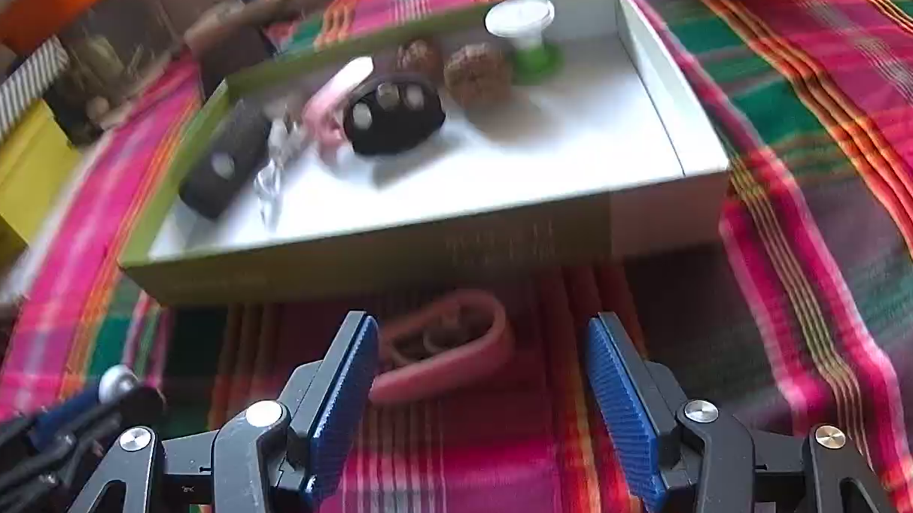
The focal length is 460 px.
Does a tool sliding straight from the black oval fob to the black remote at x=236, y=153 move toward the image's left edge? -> yes
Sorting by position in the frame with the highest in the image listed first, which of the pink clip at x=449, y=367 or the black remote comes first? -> the black remote
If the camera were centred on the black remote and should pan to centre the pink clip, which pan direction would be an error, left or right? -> left
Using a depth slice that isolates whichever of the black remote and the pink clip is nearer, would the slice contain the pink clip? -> yes
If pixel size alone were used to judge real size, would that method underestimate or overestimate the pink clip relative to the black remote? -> overestimate
